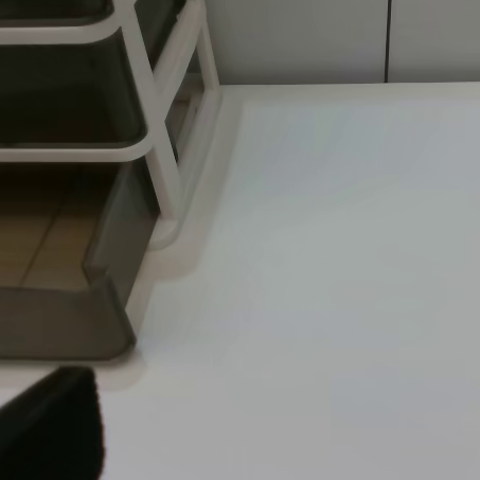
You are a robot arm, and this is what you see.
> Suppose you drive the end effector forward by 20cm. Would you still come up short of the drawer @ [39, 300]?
yes
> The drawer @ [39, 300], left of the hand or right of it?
left
